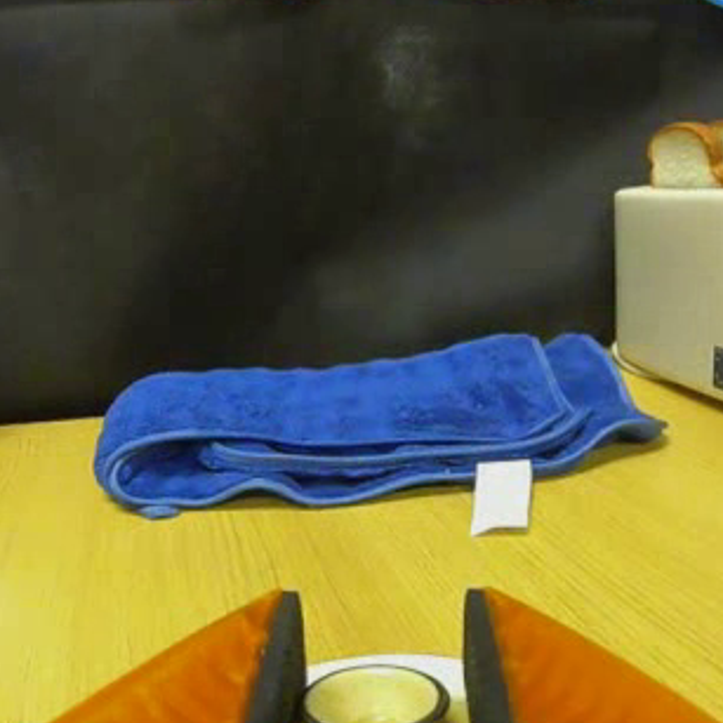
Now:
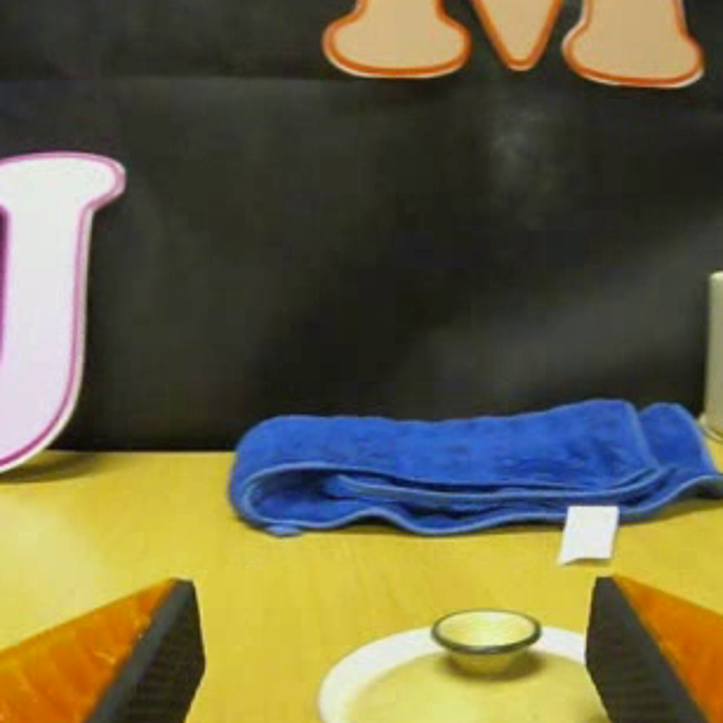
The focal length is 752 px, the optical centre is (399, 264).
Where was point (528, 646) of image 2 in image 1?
out of view
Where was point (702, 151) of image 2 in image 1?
[600, 62]
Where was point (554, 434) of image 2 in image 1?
[454, 377]
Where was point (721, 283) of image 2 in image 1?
[627, 201]
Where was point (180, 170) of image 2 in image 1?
[24, 110]
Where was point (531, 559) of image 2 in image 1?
[438, 529]
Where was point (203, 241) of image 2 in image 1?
[55, 186]
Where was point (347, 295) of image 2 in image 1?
[215, 236]
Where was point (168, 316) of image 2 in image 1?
[22, 274]
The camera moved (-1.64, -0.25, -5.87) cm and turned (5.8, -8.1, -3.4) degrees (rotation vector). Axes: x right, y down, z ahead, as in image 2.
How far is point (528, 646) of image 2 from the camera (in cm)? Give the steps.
Match in image 1: out of view, so can't triangulate
Depth ≈ 16.5 cm
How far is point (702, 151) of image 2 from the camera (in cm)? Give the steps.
Match in image 1: (600, 62)
Lens distortion: too large to triangulate
Depth ≈ 69.1 cm
